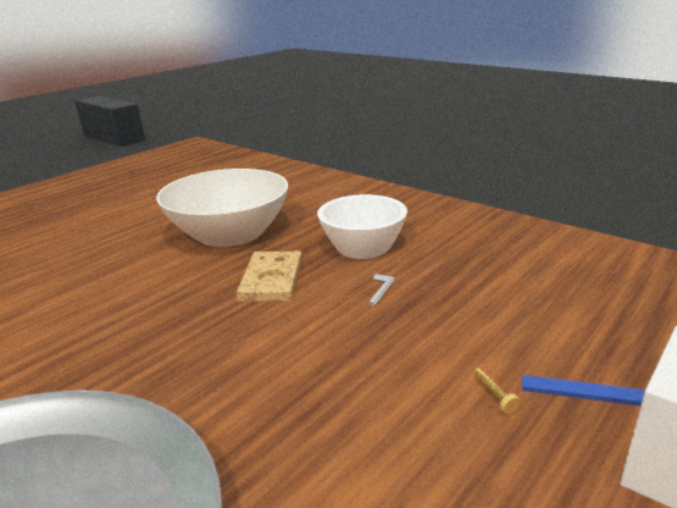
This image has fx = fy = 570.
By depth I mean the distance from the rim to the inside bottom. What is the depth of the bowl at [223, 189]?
0.043 metres
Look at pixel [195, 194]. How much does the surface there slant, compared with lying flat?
59°
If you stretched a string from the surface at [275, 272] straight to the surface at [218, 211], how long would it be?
0.146 metres
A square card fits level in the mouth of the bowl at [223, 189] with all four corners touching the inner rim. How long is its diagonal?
0.116 metres
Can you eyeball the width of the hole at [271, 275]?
0.021 metres
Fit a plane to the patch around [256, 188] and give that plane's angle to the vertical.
31°
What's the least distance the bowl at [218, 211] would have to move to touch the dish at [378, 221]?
0.037 metres
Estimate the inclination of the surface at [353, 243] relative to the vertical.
24°
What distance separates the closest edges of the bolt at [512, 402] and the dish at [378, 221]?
0.166 metres
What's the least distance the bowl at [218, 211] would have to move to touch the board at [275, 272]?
0.022 metres
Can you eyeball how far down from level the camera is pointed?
27°
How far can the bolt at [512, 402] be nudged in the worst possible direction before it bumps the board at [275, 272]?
0.160 metres
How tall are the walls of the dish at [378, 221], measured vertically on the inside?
0.030 metres
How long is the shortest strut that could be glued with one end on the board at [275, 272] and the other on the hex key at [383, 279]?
0.061 metres
